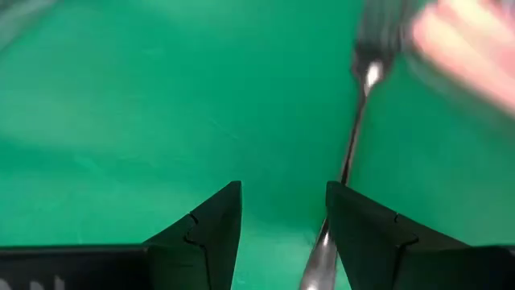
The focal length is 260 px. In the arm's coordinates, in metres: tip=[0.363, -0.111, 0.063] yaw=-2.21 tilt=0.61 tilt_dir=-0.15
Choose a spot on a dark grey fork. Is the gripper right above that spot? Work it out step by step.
Dark grey fork: at (347, 153)
Spot straight below the gripper: (305, 193)
Error right in the image ≈ 0.027 m
Error up in the image ≈ 0.025 m
Image right, in the arm's axes = (cos(yaw), sin(yaw)) = (cos(-2.21), sin(-2.21)) = (-0.597, -0.803)
Image up, in the arm's axes = (-sin(yaw), cos(yaw)) = (0.803, -0.597)
Move = error right * image right + error up * image up = 0.027 * (-0.597, -0.803) + 0.025 * (0.803, -0.597) = (0.004, -0.037) m
Goal = tip + move = (0.363, -0.111) + (0.004, -0.037) = (0.367, -0.148) m
Distance to move = sqrt(0.004^2 + (-0.037)^2) = 0.037 m
Lined up (within 0.02 m)? 0.037 >= 0.02, so no
